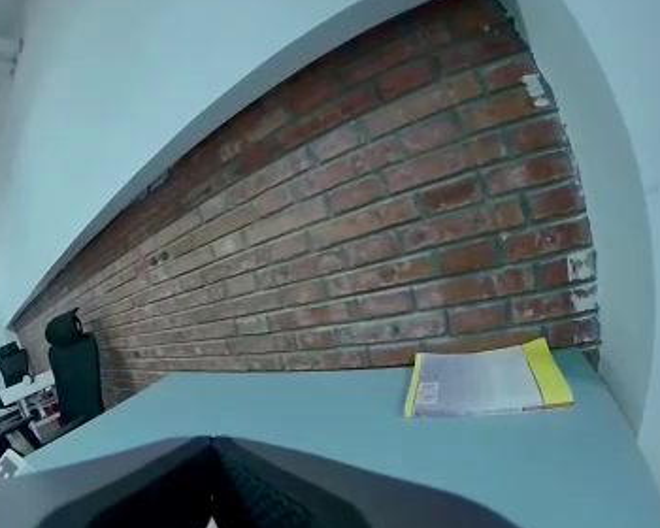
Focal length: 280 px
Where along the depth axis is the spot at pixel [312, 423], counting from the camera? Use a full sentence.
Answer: The distance between the lens and the spot at pixel [312, 423] is 491 mm.
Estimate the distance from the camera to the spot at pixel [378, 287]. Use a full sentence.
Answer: From the lens, the spot at pixel [378, 287] is about 634 mm away.
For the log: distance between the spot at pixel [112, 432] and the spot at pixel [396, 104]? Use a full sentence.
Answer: From the spot at pixel [112, 432] to the spot at pixel [396, 104] it is 1030 mm.
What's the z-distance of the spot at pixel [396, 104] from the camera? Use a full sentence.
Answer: Measured from the camera, the spot at pixel [396, 104] is 556 mm away.
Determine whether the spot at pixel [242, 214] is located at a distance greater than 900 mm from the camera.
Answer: No
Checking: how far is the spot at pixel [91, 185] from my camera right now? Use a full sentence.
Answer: The camera's distance to the spot at pixel [91, 185] comes out to 737 mm.
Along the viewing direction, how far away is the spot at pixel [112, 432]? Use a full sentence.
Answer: The spot at pixel [112, 432] sits 519 mm from the camera.
